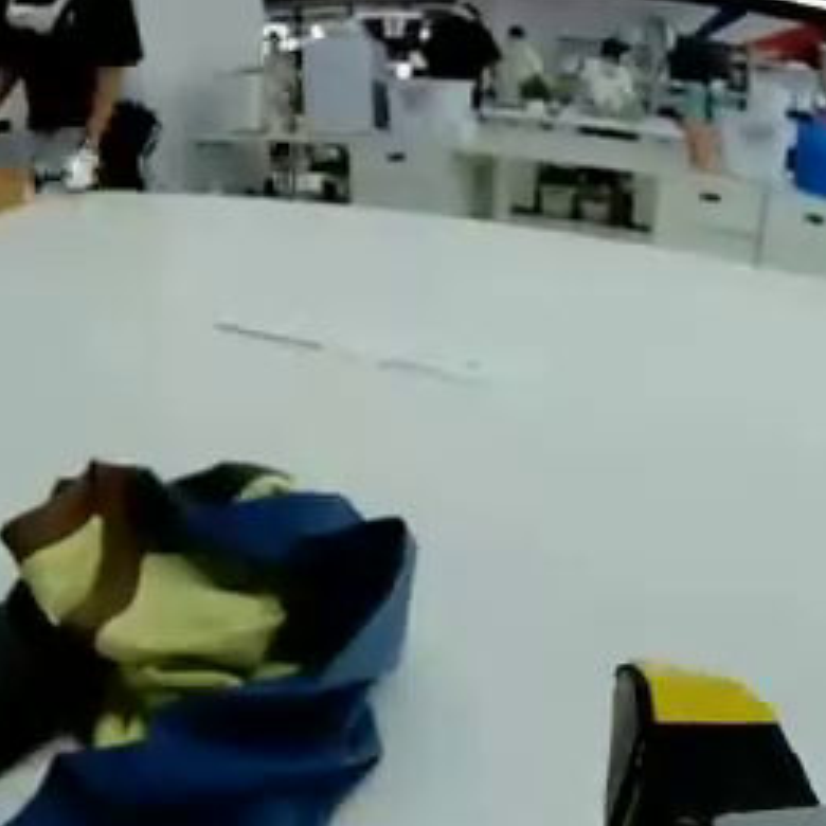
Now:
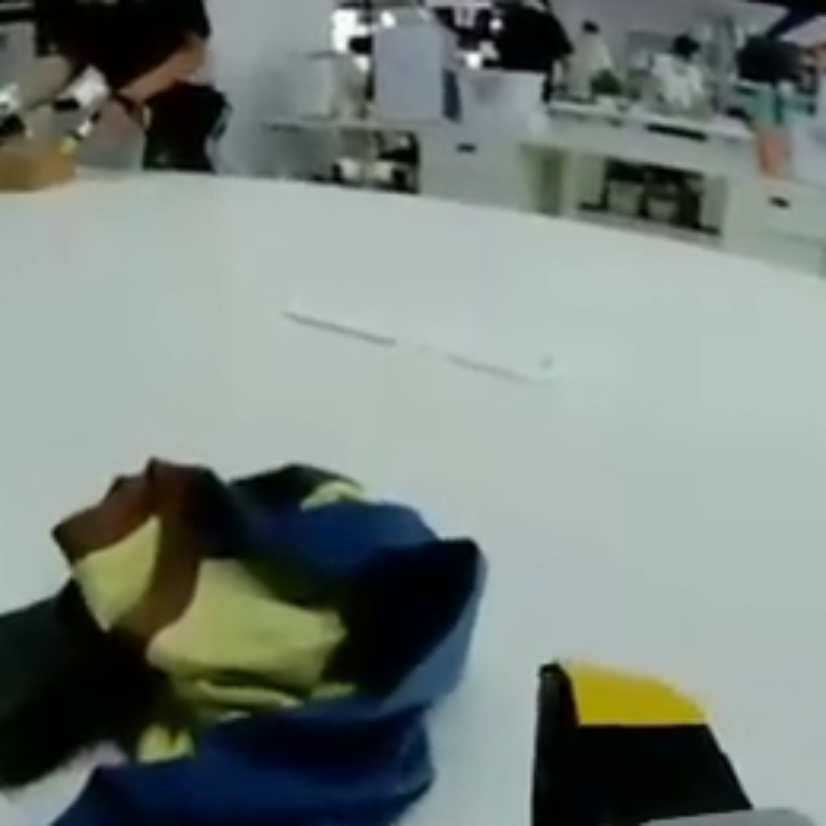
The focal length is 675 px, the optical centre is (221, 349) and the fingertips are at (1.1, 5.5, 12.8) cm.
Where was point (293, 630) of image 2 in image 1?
[234, 615]
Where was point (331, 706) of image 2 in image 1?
[276, 685]
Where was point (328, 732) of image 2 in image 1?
[273, 709]
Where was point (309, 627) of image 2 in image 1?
[249, 611]
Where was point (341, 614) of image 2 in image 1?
[279, 598]
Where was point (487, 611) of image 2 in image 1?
[422, 591]
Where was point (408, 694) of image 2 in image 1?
[347, 669]
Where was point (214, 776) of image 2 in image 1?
[168, 758]
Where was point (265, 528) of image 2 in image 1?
[202, 521]
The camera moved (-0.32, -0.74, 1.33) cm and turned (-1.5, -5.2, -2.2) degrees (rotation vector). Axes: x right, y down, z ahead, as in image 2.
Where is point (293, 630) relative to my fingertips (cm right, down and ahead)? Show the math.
Match in image 1: (234, 615)
Lens distortion: too large to triangulate
Estimated depth ≈ 23.4 cm
Right of the camera ≈ 2.7 cm
Down from the camera ≈ 10.4 cm
From the fingertips = (right, down, depth) − fingertips = (2.7, 10.4, 23.4) − (1.1, 5.5, 12.8) = (1.6, 4.9, 10.6) cm
Between the fingers? no
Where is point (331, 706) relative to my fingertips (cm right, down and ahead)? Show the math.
Match in image 1: (276, 685)
Lens distortion: too large to triangulate
Estimated depth ≈ 20.0 cm
Right of the camera ≈ 3.7 cm
Down from the camera ≈ 11.9 cm
From the fingertips = (right, down, depth) − fingertips = (3.7, 11.9, 20.0) − (1.1, 5.5, 12.8) = (2.6, 6.4, 7.2) cm
Between the fingers? no
